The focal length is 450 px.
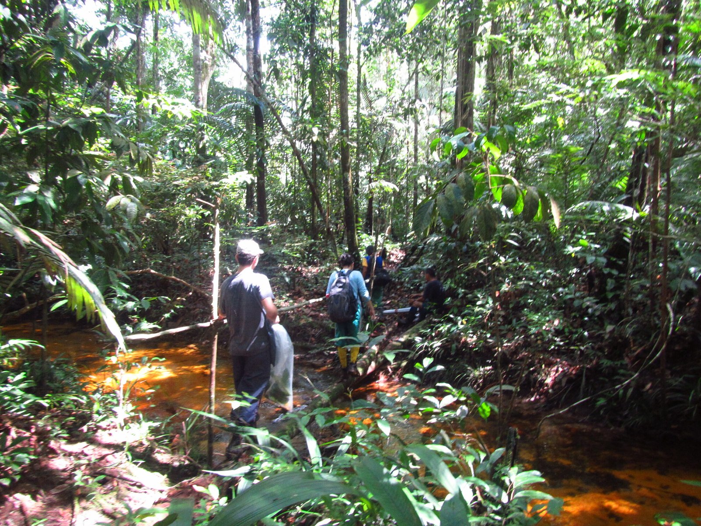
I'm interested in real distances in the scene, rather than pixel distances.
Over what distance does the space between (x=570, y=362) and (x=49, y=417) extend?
5.57m

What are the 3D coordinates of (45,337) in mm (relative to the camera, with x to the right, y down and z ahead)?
(-2728, 669, 4020)

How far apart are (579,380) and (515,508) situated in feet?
12.3

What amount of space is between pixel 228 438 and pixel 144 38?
16.7m

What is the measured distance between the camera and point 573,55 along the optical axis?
209 inches

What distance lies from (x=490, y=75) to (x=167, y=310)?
22.8 ft

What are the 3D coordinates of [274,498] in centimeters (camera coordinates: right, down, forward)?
(-22, 68, 129)

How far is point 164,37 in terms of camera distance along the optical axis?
855 inches

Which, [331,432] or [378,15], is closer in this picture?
[331,432]

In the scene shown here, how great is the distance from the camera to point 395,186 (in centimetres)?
1024

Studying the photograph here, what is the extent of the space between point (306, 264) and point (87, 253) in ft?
20.4

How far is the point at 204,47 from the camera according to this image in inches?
591

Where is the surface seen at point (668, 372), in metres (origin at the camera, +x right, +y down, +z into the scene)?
(3.44, 1.18, 4.85)

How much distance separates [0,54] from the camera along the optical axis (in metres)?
3.68

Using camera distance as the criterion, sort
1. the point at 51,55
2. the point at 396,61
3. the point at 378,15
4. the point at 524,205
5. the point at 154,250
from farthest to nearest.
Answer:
the point at 396,61, the point at 378,15, the point at 154,250, the point at 51,55, the point at 524,205

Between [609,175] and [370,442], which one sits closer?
[370,442]

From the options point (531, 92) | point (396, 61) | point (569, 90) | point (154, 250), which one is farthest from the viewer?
point (396, 61)

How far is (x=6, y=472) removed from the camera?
315cm

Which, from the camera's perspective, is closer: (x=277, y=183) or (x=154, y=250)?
(x=154, y=250)

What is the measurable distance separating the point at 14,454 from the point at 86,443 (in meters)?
0.57

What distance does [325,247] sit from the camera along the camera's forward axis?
10.5 meters

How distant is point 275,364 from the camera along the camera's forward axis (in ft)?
13.7

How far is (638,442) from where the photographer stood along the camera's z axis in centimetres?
468
